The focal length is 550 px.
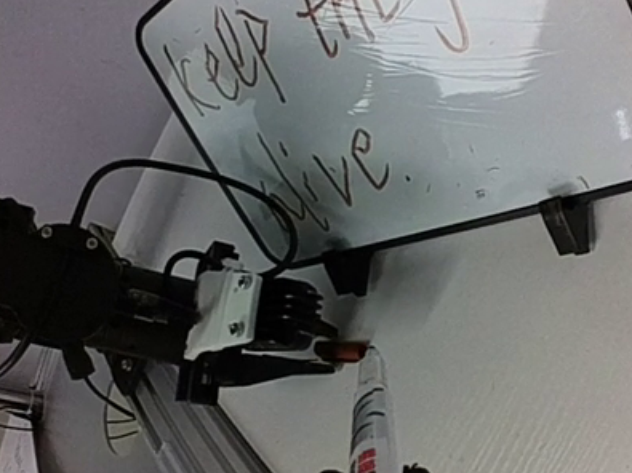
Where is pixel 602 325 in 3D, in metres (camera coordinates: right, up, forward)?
(0.146, -0.047, 0.254)

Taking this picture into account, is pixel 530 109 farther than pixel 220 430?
No

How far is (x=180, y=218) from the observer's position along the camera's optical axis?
623mm

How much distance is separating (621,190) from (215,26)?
0.246 meters

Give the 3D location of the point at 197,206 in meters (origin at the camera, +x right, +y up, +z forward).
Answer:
(-0.131, 0.032, 0.602)

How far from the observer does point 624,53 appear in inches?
8.12

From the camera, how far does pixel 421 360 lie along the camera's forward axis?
0.331 m

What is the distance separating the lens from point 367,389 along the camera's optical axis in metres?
0.137

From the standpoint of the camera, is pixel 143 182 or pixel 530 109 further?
pixel 143 182

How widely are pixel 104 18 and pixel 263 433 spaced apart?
560 millimetres

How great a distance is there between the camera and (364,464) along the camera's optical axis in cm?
10.0

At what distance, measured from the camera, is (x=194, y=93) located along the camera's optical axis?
35.2 centimetres

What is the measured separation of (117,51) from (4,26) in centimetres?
16.2

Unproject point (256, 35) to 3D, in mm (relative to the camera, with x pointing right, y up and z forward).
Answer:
(-35, 114, 300)

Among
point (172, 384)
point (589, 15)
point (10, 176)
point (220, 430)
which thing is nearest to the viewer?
point (589, 15)

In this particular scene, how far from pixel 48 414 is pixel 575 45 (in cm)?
84.6

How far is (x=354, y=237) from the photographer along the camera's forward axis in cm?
35.8

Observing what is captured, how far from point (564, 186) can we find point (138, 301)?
0.248 meters

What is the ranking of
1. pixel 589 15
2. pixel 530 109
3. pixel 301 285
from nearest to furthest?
1. pixel 589 15
2. pixel 530 109
3. pixel 301 285

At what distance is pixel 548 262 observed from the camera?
0.287 meters

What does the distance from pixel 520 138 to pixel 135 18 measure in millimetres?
603

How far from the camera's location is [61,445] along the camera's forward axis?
2.281ft

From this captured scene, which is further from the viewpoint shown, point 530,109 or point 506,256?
point 506,256
